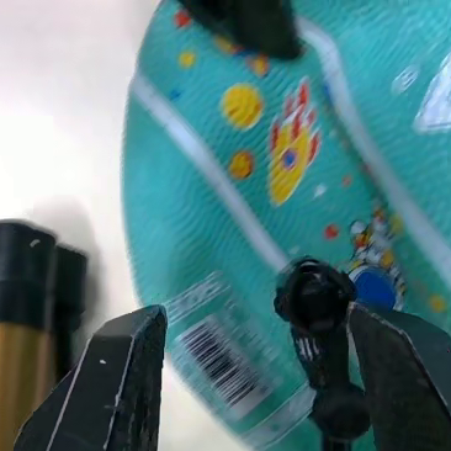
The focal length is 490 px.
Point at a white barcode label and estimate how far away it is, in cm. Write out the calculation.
Position in the image: (226, 366)
Endpoints: (196, 324), (255, 405)
Span in pixels = sqrt((255 - 196)^2 + (405 - 324)^2) = 100 px
True span: about 3.1 cm
Distance = focal length * true span / span in pixels = 490 * 3.1 / 100 = 15.2 cm
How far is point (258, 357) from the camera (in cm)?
15.1
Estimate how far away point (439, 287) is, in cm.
11.3
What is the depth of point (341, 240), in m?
0.145
